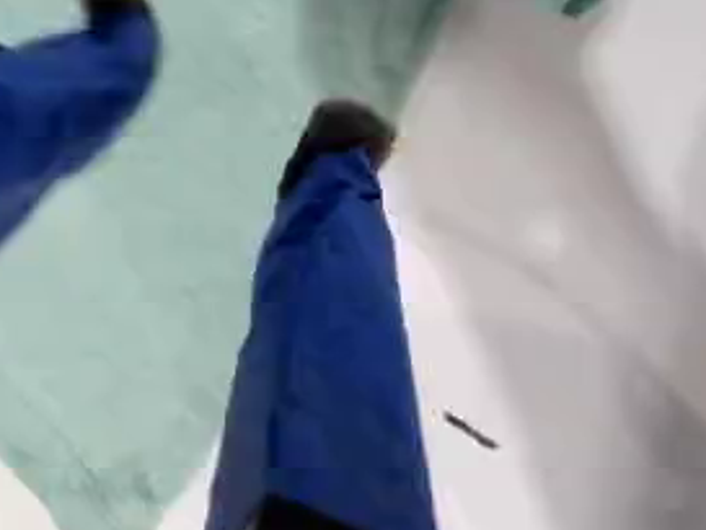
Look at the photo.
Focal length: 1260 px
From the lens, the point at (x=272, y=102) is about 12.7 in away.
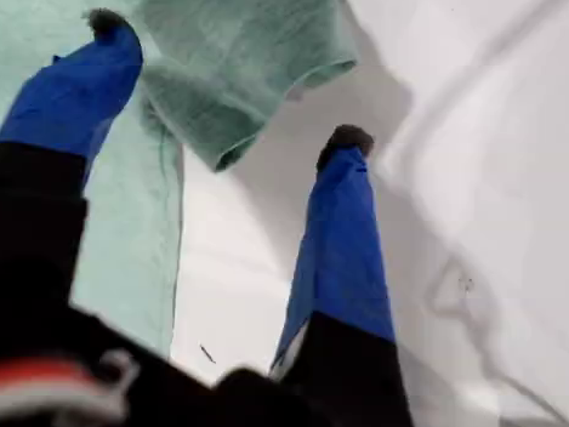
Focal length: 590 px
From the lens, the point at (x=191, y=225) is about 9.9 in away.
